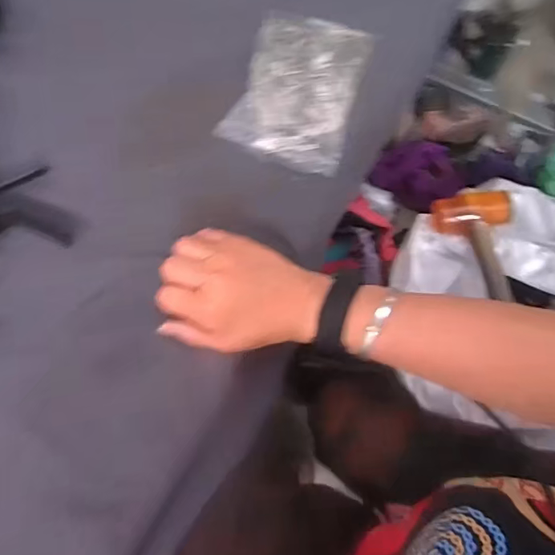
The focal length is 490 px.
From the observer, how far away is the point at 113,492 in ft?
1.219

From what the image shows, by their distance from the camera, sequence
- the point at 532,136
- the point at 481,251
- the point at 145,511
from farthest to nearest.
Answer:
the point at 532,136
the point at 481,251
the point at 145,511

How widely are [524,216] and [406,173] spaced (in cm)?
24.3

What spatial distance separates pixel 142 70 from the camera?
1.912 feet

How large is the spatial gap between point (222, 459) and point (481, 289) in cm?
47.7

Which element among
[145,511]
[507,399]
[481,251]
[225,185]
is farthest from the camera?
[481,251]

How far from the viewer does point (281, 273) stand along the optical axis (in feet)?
1.230

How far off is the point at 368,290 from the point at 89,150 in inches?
14.82

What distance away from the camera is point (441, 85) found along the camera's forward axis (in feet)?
3.044

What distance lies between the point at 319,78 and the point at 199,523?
1.319ft

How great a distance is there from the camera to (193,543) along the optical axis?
0.390 meters

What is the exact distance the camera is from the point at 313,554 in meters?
0.431

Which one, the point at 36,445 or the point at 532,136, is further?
the point at 532,136

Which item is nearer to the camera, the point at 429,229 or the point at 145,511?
the point at 145,511

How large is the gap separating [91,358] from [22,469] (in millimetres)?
97

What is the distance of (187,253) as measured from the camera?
371 millimetres

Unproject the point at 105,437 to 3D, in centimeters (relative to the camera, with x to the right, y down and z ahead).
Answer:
(-13.5, 12.6, 38.2)

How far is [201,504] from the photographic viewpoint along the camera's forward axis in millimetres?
384

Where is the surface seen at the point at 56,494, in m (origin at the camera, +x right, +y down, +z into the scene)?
(-0.169, 0.166, 0.372)

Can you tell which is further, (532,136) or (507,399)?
(532,136)

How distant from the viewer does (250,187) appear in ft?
1.432

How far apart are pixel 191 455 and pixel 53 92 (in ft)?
1.377

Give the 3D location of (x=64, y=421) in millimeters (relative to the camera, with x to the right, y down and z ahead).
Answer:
(-169, 114, 385)
